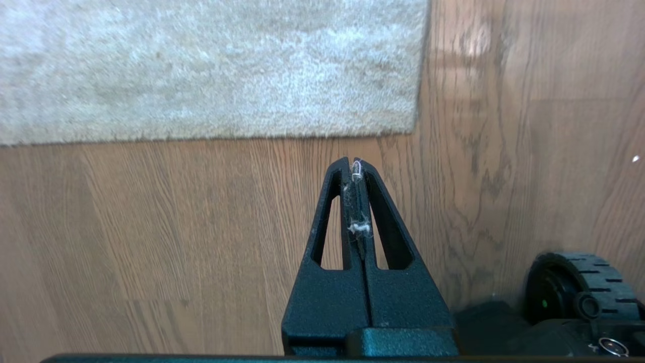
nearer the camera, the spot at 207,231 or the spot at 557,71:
the spot at 557,71
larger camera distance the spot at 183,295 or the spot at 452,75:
the spot at 183,295
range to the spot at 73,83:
44.1 centimetres
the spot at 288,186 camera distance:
48.9 centimetres
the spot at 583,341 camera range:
32.7 centimetres
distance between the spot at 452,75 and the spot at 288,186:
27.3 centimetres
